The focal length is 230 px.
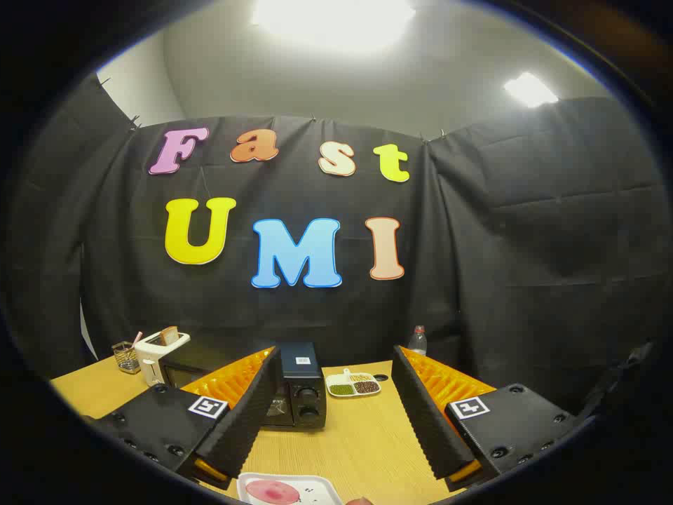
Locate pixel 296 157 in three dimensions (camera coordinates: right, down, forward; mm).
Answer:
(-187, -498, 936)

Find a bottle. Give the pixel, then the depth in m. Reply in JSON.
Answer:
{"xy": [418, 340], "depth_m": 0.576}

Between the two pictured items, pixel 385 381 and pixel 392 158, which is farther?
pixel 392 158

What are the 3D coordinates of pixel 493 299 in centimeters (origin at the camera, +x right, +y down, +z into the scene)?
(59.0, 20.2, 67.9)

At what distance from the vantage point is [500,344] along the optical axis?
0.60m

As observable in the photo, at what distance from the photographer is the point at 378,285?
931 millimetres

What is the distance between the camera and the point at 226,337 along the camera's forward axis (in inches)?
28.79

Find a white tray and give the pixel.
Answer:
(320,484)

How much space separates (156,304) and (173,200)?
19.62 inches

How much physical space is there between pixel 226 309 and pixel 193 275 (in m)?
0.20

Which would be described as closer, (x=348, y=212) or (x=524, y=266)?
(x=524, y=266)

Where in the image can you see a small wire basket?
(127, 356)

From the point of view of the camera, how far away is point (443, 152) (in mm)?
998

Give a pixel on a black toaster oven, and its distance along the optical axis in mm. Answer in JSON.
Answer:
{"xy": [298, 386], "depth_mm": 332}

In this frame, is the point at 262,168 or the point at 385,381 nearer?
the point at 385,381

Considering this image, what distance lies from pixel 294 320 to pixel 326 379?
0.948 ft

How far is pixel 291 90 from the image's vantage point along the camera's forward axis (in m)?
0.97

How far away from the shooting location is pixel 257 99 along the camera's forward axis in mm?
937

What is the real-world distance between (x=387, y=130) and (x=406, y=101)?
328 millimetres

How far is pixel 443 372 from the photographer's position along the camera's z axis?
9.7 cm

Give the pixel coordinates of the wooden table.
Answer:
(358, 435)

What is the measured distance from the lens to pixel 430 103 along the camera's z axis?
1.03 metres
